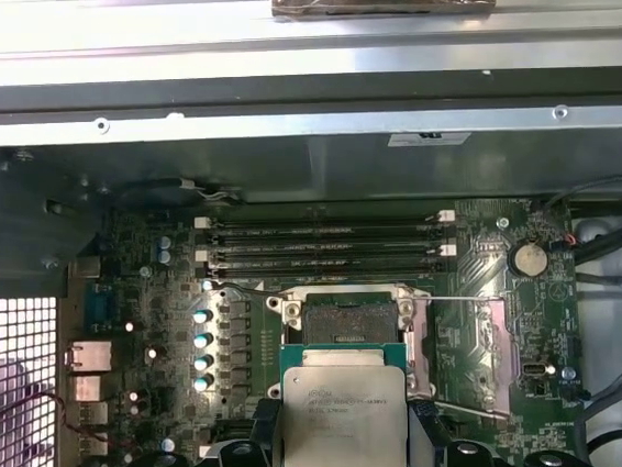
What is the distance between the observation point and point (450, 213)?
25.9 cm

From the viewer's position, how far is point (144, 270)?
277 mm

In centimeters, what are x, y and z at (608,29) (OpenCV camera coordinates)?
(20.7, -14.2, 30.3)

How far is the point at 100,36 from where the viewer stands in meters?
0.316

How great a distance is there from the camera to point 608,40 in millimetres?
302

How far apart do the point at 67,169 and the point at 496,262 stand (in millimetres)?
242

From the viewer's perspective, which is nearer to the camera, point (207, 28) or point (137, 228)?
point (137, 228)

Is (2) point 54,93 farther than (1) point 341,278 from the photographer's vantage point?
No

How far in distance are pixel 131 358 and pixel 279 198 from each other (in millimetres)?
137

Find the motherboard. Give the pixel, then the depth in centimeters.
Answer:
(485, 256), 27.2 centimeters

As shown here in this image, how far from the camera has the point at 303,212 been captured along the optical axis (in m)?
0.278

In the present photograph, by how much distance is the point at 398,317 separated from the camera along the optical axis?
0.267m

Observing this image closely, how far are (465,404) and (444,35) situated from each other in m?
0.248

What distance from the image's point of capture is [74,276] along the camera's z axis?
25.4 centimetres

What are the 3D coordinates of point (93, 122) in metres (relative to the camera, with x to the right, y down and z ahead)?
(-0.066, -0.034, 0.134)

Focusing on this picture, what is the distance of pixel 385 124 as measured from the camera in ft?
0.430

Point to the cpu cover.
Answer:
[501, 359]

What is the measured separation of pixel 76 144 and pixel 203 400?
0.186m

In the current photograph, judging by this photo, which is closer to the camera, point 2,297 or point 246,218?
point 2,297
